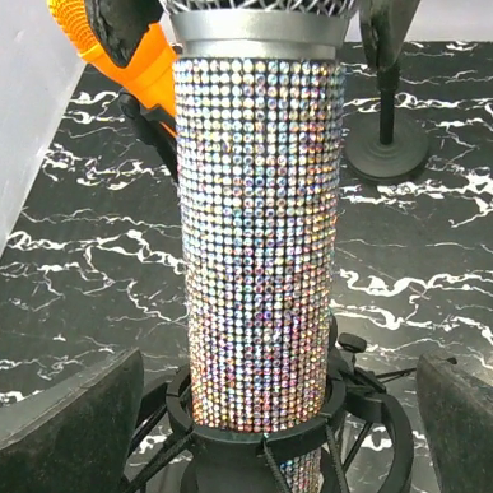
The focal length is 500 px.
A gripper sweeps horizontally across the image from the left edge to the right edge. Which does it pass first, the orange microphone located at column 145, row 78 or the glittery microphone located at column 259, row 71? the orange microphone
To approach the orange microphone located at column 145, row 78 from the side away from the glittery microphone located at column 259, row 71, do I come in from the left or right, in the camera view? left
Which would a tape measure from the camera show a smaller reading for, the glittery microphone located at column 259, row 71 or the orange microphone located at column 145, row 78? the glittery microphone
